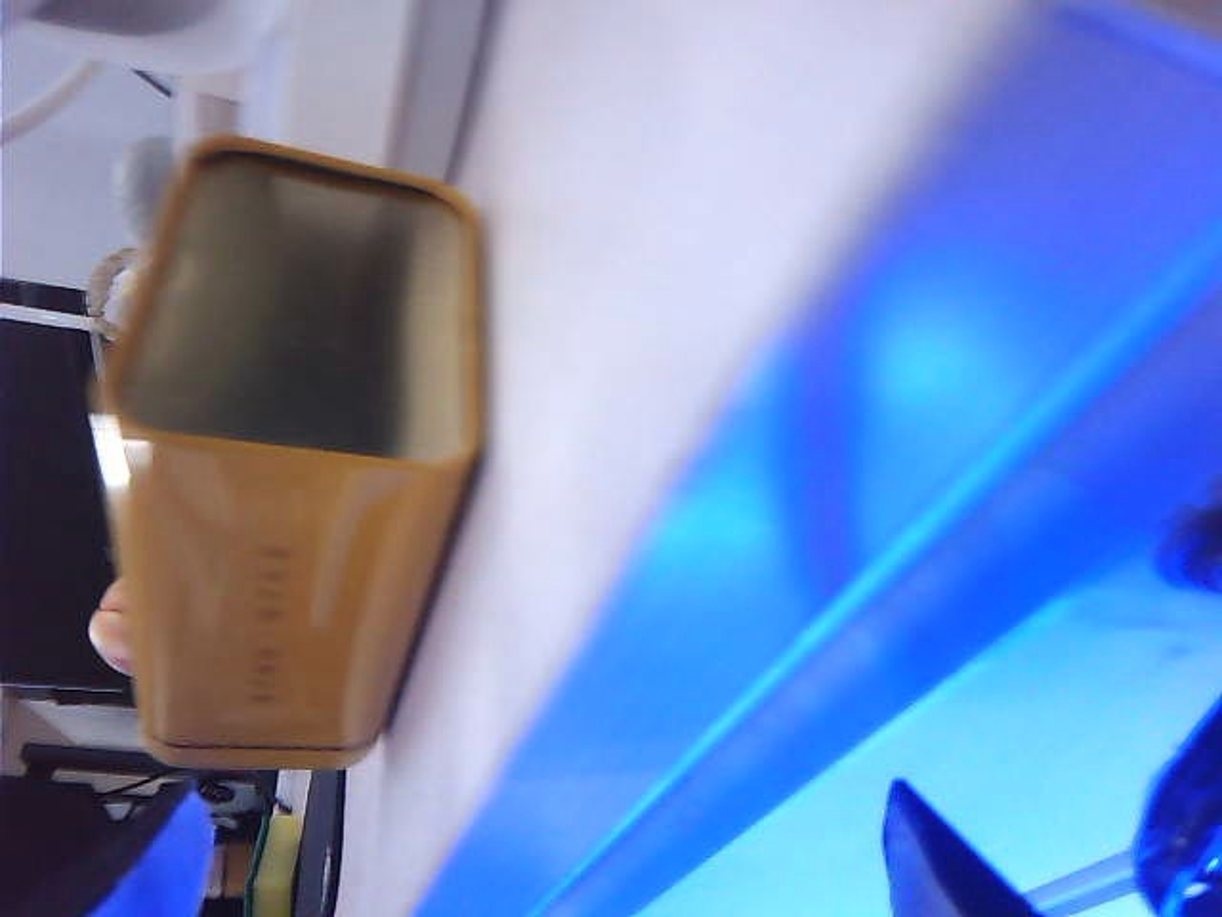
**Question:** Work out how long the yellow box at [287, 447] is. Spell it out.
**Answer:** Sixteen centimetres

